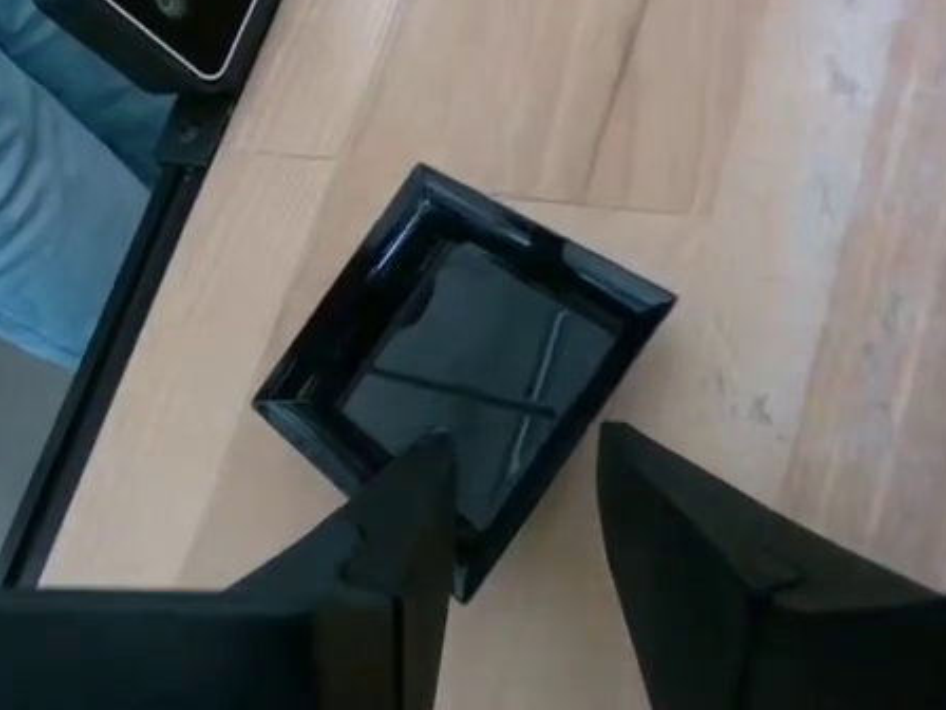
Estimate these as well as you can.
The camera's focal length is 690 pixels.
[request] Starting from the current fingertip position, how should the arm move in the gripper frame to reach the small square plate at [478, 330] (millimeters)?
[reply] 6 mm left; 7 mm up; 35 mm forward.
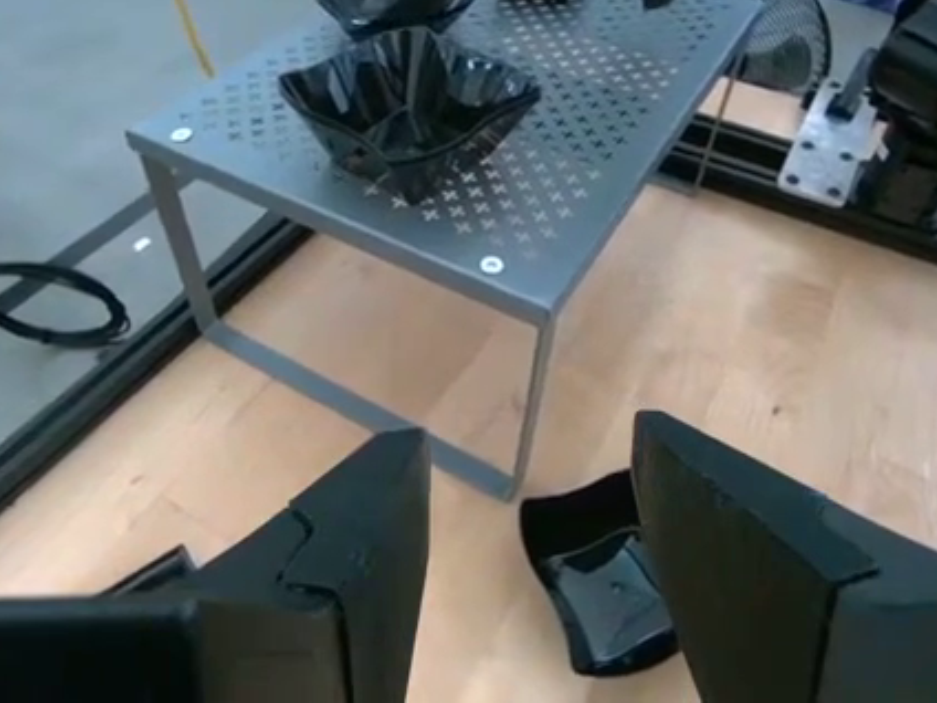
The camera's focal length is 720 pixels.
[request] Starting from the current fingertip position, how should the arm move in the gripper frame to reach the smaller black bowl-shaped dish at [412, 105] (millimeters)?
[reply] 34 mm left; 31 mm up; 269 mm forward.
